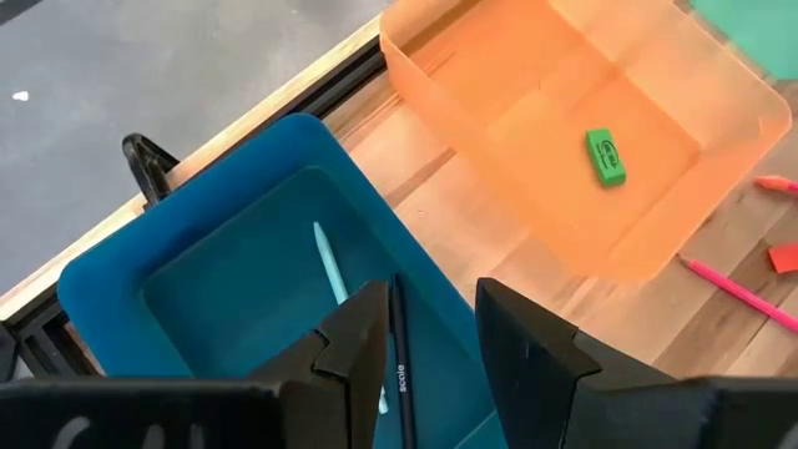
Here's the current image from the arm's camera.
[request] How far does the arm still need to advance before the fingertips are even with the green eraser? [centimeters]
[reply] 23.7 centimeters.
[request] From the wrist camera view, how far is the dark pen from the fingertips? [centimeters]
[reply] 19.9 centimeters.
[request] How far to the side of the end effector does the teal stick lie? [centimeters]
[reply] 6.3 centimeters left.
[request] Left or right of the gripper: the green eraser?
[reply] Right.
